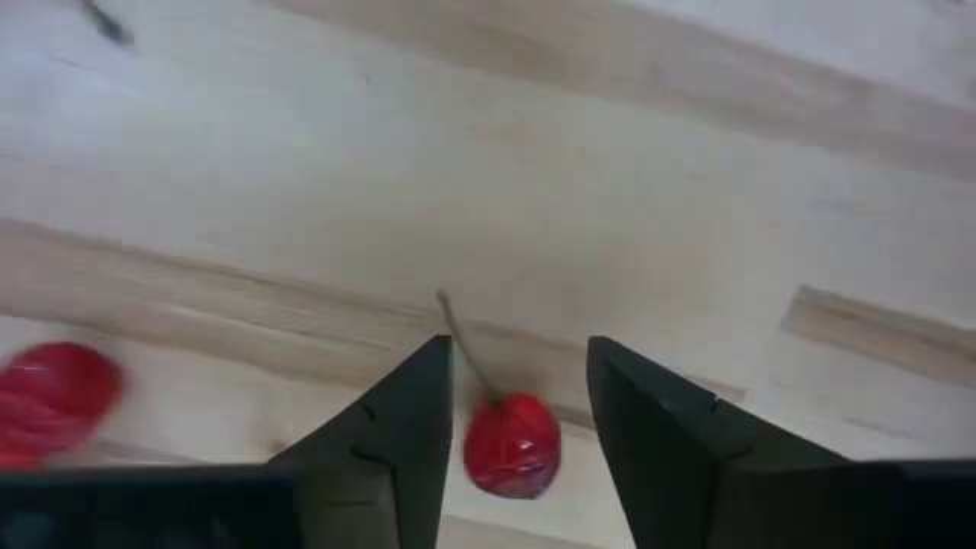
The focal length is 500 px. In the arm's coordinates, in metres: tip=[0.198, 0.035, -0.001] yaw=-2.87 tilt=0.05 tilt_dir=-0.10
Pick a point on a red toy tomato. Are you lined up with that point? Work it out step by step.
Red toy tomato: at (58, 378)
Going straight down, the gripper lands at: (534, 336)
Gap right in the picture ~ -0.104 m
Gap up in the picture ~ -0.004 m
Picture right, in the arm's axes = (cos(yaw), sin(yaw)) = (cos(-2.87), sin(-2.87)) = (-0.963, -0.268)
Picture up, in the arm's axes = (-sin(yaw), cos(yaw)) = (0.268, -0.963)
Move = gap right * picture right + gap up * picture up = -0.104 * (-0.963, -0.268) + (-0.004) * (0.268, -0.963) = (0.099, 0.032) m
Goal = tip + move = (0.198, 0.035) + (0.099, 0.032) = (0.297, 0.067) m
Length of the move = sqrt(0.099**2 + 0.032**2) = 0.104 m
Lined up (within 0.02 m)? 0.104 >= 0.02, so no
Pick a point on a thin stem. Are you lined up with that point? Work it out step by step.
Thin stem: at (496, 395)
Going straight down, the gripper lands at: (534, 336)
Gap right in the picture ~ -0.010 m
Gap up in the picture ~ -0.016 m
Picture right, in the arm's axes = (cos(yaw), sin(yaw)) = (cos(-2.87), sin(-2.87)) = (-0.963, -0.268)
Picture up, in the arm's axes = (-sin(yaw), cos(yaw)) = (0.268, -0.963)
Move = gap right * picture right + gap up * picture up = -0.010 * (-0.963, -0.268) + (-0.016) * (0.268, -0.963) = (0.005, 0.018) m
Goal = tip + move = (0.198, 0.035) + (0.005, 0.018) = (0.203, 0.053) m
Length of the move = sqrt(0.005**2 + 0.018**2) = 0.019 m
Lined up (within 0.02 m)? 0.019 < 0.02, so yes
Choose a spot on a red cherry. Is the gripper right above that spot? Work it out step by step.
Red cherry: at (513, 443)
Going straight down, the gripper lands at: (534, 336)
Gap right in the picture ~ -0.005 m
Gap up in the picture ~ -0.017 m
Picture right, in the arm's axes = (cos(yaw), sin(yaw)) = (cos(-2.87), sin(-2.87)) = (-0.963, -0.268)
Picture up, in the arm's axes = (-sin(yaw), cos(yaw)) = (0.268, -0.963)
Move = gap right * picture right + gap up * picture up = -0.005 * (-0.963, -0.268) + (-0.017) * (0.268, -0.963) = (0.000, 0.018) m
Goal = tip + move = (0.198, 0.035) + (0.000, 0.018) = (0.198, 0.053) m
Length of the move = sqrt(0.000**2 + 0.018**2) = 0.018 m
Lined up (within 0.02 m)? 0.018 < 0.02, so yes
